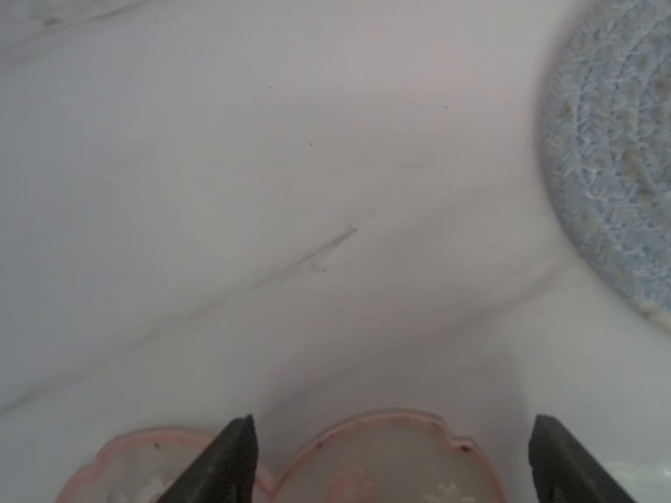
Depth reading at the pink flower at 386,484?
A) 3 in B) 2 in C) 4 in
C
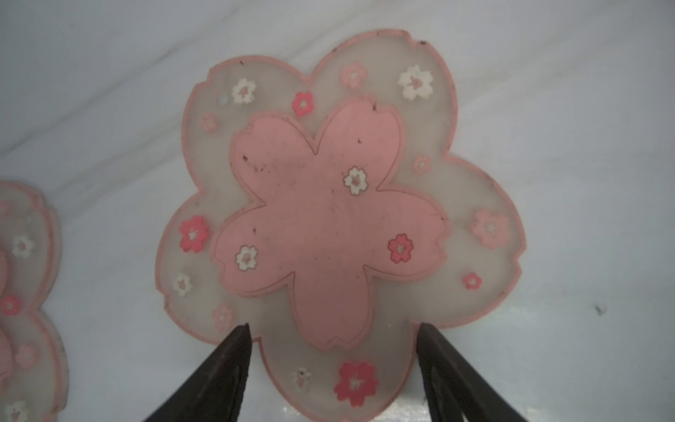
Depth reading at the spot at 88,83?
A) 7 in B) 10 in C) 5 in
C
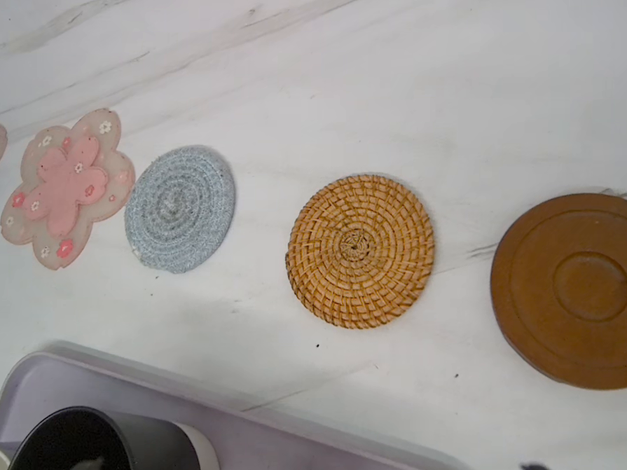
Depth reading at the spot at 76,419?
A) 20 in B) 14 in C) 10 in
C
